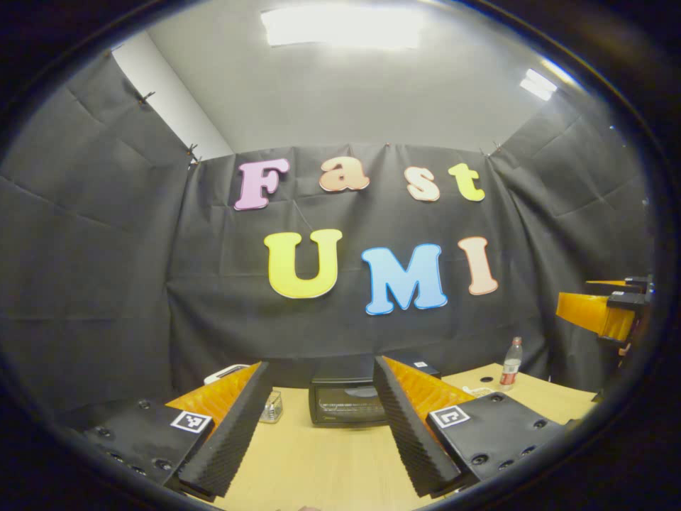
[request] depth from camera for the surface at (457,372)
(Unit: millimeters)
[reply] Roughly 812 mm
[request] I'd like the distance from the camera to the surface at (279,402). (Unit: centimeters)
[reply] Roughly 57.2 cm
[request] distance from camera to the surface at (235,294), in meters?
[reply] Roughly 0.919 m
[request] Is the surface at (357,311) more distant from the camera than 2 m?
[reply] No
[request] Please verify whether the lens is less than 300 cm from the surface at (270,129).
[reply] Yes
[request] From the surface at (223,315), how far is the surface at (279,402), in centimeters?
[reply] Roughly 51.4 cm
